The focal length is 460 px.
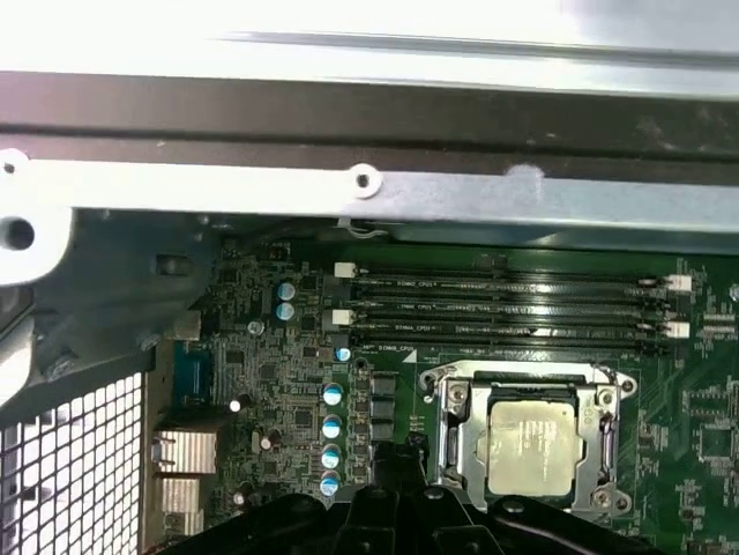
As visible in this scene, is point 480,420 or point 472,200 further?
point 480,420

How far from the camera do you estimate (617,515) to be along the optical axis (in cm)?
21.6

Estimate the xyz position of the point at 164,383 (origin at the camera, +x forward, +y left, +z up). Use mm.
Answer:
(193, 86, -42)

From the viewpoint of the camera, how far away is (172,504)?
186 mm

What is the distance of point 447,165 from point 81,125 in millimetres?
52

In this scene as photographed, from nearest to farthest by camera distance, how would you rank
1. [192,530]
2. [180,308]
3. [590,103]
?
[590,103], [180,308], [192,530]

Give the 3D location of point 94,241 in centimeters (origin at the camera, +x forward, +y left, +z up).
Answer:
(9.2, 5.6, 0.9)

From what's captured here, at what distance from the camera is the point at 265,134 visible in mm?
64

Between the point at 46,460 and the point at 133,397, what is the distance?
0.048 m

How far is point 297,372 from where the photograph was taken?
0.215 meters

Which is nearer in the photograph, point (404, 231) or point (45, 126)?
point (45, 126)

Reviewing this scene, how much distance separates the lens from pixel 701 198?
0.214ft

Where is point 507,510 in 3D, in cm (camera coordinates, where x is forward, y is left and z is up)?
(10.5, -3.2, -5.2)

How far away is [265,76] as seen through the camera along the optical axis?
6.3 cm

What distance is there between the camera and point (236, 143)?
0.211ft

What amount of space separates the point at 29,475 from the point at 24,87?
102 millimetres

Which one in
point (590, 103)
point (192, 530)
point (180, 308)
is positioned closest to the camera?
point (590, 103)

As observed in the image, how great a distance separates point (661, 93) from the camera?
0.209 feet

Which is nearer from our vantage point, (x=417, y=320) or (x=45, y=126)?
(x=45, y=126)

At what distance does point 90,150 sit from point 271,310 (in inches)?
6.06

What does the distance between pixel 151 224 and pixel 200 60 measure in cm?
6.4

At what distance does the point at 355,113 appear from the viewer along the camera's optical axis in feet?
0.209

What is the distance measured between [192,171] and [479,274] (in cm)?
16.9
